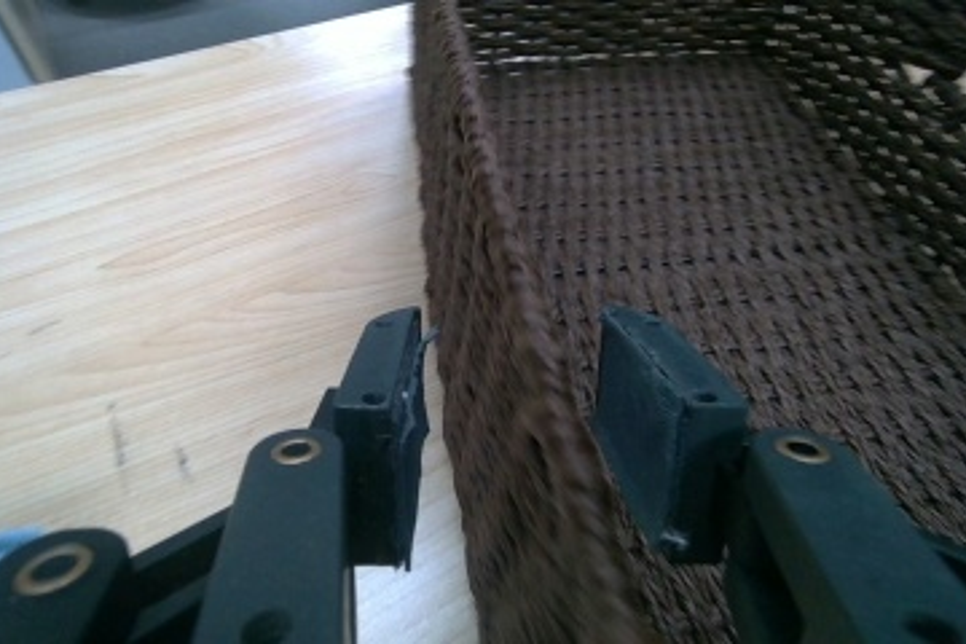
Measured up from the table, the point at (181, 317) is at 0.00 metres.
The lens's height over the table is 0.21 metres.
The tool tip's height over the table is 0.12 metres.
